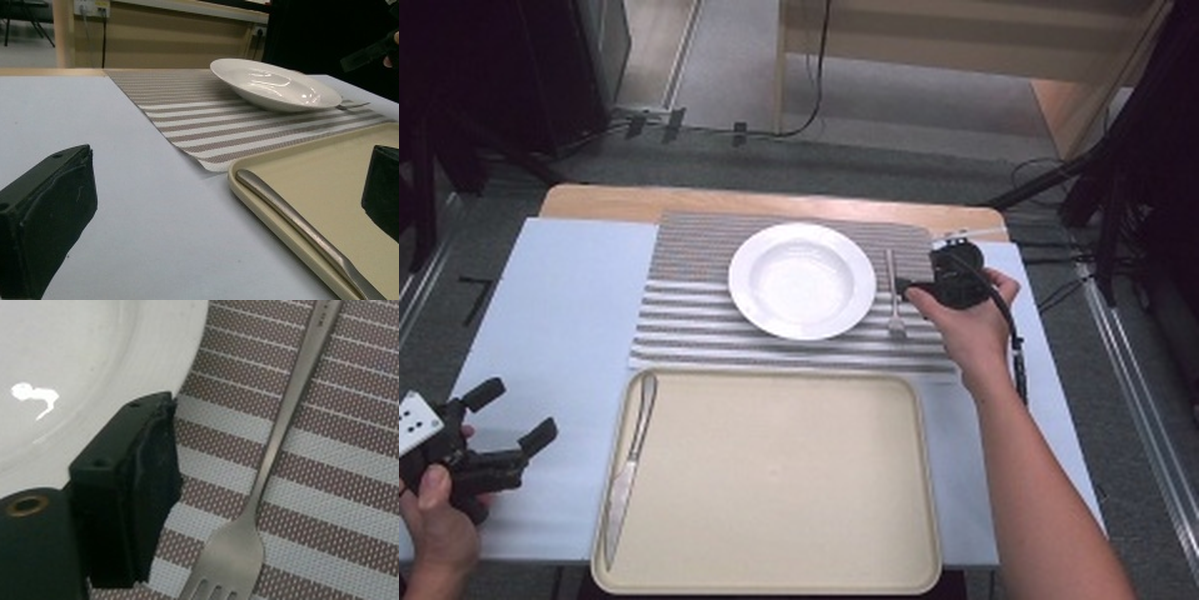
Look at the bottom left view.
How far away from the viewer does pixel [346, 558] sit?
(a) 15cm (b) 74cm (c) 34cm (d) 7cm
(a) 15cm
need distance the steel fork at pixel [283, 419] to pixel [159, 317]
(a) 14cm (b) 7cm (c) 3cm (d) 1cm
(b) 7cm
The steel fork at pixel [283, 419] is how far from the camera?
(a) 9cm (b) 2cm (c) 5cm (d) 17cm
(d) 17cm
